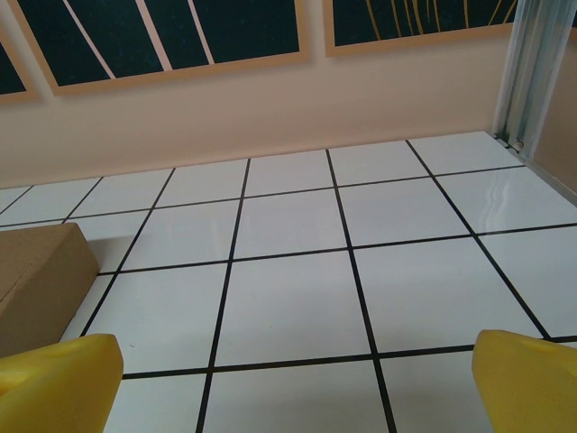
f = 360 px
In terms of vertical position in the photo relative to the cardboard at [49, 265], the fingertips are further down.
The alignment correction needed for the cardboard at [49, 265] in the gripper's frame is 0.173 metres to the left and 0.069 metres down.
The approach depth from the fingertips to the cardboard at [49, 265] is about 0.142 metres.
